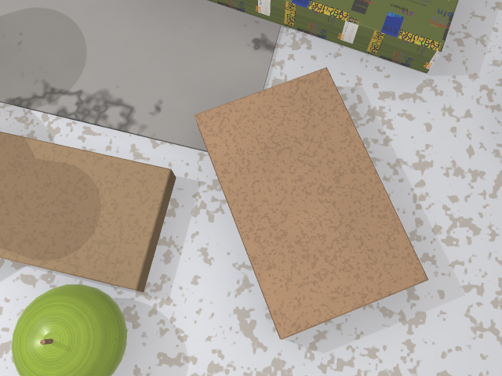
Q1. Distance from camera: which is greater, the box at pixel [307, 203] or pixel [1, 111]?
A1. The farther one is pixel [1, 111].

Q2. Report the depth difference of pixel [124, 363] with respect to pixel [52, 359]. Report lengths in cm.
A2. Just about 5.2 cm.

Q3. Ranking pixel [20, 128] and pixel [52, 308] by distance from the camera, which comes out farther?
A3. The farther one is pixel [20, 128].

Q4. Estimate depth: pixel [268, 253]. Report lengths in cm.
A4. Pixel [268, 253] sits about 29.1 cm away.

